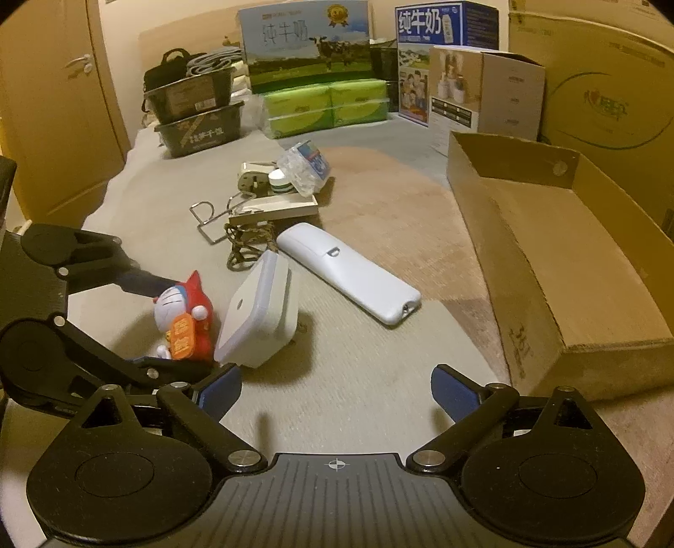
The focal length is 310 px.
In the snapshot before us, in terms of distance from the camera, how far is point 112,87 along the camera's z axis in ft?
3.544

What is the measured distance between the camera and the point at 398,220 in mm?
314

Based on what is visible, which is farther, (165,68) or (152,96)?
(165,68)

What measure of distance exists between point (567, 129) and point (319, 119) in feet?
1.500

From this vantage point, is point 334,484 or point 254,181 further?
point 254,181

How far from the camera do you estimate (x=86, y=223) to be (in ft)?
1.378

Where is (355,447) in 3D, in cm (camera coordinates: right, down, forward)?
(1.1, 8.6, 15.9)

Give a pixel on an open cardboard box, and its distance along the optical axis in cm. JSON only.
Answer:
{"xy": [560, 249], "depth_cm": 26.5}

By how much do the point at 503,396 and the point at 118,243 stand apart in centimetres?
25.3

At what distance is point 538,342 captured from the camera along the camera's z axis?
0.142m

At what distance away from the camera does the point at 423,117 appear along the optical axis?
1.864ft

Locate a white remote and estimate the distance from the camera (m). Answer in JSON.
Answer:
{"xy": [347, 272], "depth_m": 0.244}

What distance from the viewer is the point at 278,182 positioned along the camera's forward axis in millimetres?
351

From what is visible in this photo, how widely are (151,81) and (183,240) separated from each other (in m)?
1.432

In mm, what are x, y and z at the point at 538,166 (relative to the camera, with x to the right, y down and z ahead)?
(283, -176, 349)

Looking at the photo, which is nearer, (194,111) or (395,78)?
(194,111)

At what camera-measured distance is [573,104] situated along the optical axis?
0.951 ft

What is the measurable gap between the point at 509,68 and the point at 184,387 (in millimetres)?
477

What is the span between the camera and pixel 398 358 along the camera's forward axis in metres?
0.199
